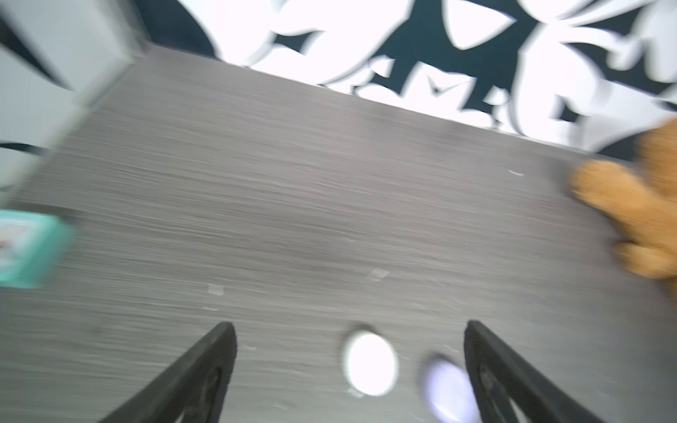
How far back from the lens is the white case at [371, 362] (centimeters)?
~23.7 cm
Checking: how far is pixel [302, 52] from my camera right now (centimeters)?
~46.0 cm
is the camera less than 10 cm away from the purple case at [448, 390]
No
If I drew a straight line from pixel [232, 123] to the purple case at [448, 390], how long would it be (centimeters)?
~44.1 cm
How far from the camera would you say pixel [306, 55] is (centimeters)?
~46.4 cm
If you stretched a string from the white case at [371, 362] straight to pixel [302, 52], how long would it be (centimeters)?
~49.1 cm
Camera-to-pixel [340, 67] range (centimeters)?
~47.8 cm
